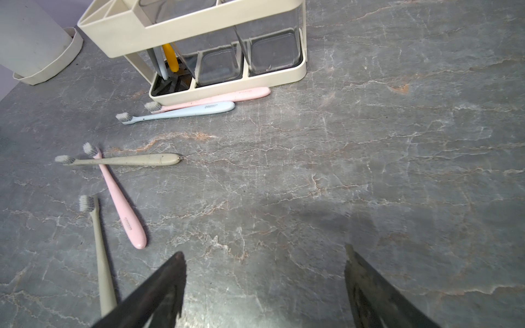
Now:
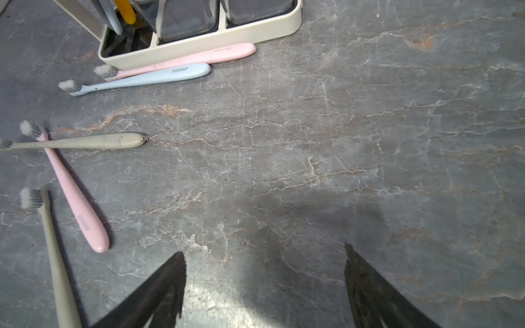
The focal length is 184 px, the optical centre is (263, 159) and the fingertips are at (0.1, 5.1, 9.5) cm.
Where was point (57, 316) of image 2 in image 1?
[100, 304]
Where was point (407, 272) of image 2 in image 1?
[394, 269]
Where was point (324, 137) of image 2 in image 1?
[324, 159]
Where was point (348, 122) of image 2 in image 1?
[343, 147]
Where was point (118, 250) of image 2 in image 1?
[153, 248]
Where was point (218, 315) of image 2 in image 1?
[235, 304]
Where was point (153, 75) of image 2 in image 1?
[190, 109]
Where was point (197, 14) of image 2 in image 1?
[227, 65]
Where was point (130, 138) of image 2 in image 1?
[169, 157]
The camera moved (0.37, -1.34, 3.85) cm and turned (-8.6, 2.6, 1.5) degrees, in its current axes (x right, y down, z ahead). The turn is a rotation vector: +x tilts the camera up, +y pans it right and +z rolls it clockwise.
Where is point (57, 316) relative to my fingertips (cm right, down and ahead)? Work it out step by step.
Match in image 1: (100, 304)
Lens distortion: small
Corrected for the turn = (100, 304) rotated by (8.6, -2.6, -1.5) degrees = (105, 272)
Parallax in x = 105 - 57 = 48 px
Pixels from centre = 105 - 263 = -158 px
Depth = (focal length × move right - pixels from centre × move ahead) / parallax = (184 × 0.37 - (-158) × 3.85) / 48 = (68.08 - (-608.3)) / 48 = 676.38 / 48 = 14.1 cm
Right of the camera ≈ -15.8 cm
Down from the camera ≈ 11.2 cm
Offset = (right, down, depth) - fingertips = (-15.8, 11.2, 14.1) - (0.1, 5.1, 9.5) = (-15.9, 6.1, 4.6) cm
Is that point where the fingertips would close? no
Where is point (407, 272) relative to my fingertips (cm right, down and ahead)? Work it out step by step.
Match in image 1: (394, 269)
Lens distortion: small
Corrected for the turn = (394, 269) rotated by (8.6, -2.6, -1.5) degrees = (375, 229)
Parallax in y = 229 - 272 = -43 px
Pixels from centre = 229 - 159 = 70 px
Depth = (focal length × move down - pixels from centre × move ahead) / parallax = (184 × (-1.34) - 70 × 3.85) / (-43) = (-246.56 - 269.5) / (-43) = -516.06 / (-43) = 12.0 cm
Right of the camera ≈ 9.4 cm
Down from the camera ≈ 6.9 cm
Offset = (right, down, depth) - fingertips = (9.4, 6.9, 12.0) - (0.1, 5.1, 9.5) = (9.3, 1.8, 2.5) cm
Is that point where the fingertips would close? no
